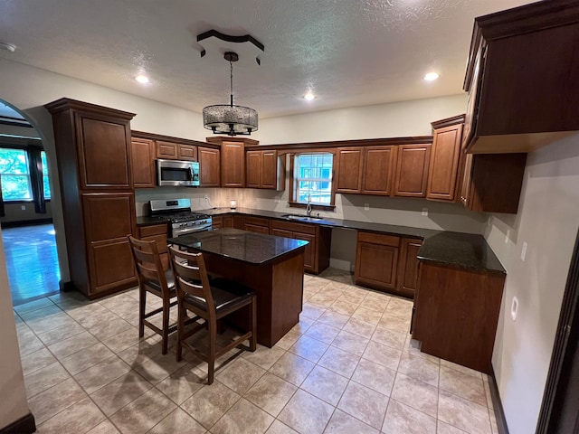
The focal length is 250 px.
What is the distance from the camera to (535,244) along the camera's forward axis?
1.54 meters

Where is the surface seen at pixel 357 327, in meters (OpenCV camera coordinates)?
(0.74, 1.20, 2.75)

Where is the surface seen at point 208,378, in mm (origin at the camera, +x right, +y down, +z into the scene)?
(-618, 1232, 1939)

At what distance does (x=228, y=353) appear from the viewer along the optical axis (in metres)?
2.28

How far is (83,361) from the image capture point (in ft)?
7.06

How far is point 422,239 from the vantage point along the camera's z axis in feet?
10.6

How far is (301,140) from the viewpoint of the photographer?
4.80 meters

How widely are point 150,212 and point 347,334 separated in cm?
352

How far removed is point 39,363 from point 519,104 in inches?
148

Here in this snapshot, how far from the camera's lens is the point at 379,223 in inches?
161

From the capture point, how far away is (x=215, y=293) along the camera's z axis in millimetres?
2199

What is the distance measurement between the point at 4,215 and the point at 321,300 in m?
9.55

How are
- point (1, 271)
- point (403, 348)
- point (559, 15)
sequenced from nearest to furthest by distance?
point (559, 15) → point (1, 271) → point (403, 348)

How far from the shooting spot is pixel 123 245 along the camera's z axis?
3377 millimetres

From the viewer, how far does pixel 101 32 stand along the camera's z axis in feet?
7.13

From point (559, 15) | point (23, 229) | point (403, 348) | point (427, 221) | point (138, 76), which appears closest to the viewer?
point (559, 15)

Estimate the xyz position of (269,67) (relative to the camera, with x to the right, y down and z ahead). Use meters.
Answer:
(-0.22, -1.63, 2.77)

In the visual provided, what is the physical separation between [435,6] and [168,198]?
4.33 meters

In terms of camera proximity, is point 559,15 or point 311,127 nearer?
point 559,15

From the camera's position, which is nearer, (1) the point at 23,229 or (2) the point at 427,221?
(2) the point at 427,221

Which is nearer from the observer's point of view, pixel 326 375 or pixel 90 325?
pixel 326 375

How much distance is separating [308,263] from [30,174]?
904 cm

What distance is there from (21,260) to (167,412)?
504 centimetres
